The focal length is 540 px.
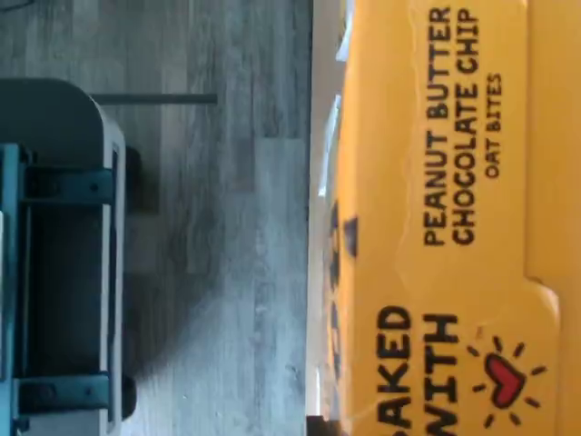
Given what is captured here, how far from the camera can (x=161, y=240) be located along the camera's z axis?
3.357 feet

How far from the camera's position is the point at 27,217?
25.15 inches

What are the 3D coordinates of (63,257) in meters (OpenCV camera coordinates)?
(-0.287, 0.036, 0.672)

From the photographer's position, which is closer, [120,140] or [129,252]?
[120,140]

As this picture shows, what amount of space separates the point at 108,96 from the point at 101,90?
0.02 m

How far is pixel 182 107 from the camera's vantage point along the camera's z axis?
1041mm

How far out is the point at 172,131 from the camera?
1038 mm

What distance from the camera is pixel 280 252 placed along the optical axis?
1026 mm

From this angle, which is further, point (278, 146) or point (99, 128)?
point (278, 146)

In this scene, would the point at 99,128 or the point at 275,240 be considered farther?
the point at 275,240

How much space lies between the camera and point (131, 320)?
1.01 m

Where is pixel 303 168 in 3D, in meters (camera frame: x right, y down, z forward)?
(0.010, -0.113, 1.039)

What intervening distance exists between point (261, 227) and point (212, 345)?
23.5 cm

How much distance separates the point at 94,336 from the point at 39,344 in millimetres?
65

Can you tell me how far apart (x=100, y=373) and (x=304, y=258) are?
46.5 cm

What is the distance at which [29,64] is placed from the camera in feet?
3.44

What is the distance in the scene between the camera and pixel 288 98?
1.05m

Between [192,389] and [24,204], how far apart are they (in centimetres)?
50.3

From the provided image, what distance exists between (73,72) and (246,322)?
1.887ft

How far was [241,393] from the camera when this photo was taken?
1.00m

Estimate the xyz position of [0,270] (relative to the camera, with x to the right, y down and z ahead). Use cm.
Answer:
(-32.0, 4.5, 59.3)
